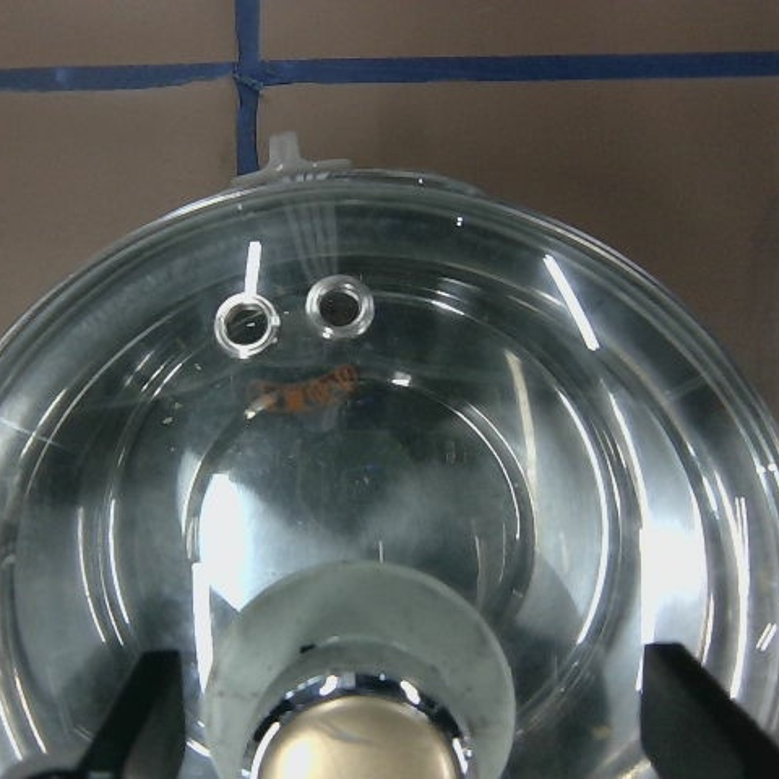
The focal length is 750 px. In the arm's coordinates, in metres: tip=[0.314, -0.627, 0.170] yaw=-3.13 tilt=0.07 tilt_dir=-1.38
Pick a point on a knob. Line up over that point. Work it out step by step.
Knob: pixel (356, 748)
Where the gripper would land: (406, 661)
Gap right in the image ≈ -0.010 m
Gap up in the image ≈ -0.007 m
Image right, in the arm's axes = (cos(yaw), sin(yaw)) = (cos(-3.13), sin(-3.13)) = (-1.000, -0.012)
Image up, in the arm's axes = (-sin(yaw), cos(yaw)) = (0.012, -1.000)
Move = gap right × image right + gap up × image up = -0.010 × (-1.000, -0.012) + (-0.007) × (0.012, -1.000) = (0.010, 0.007) m
Target = tip + move = (0.314, -0.627) + (0.010, 0.007) = (0.324, -0.620) m
Distance to move = √(0.010² + 0.007²) = 0.012 m
Lined up to begin with (within 0.02 m)? 0.012 < 0.02, so yes
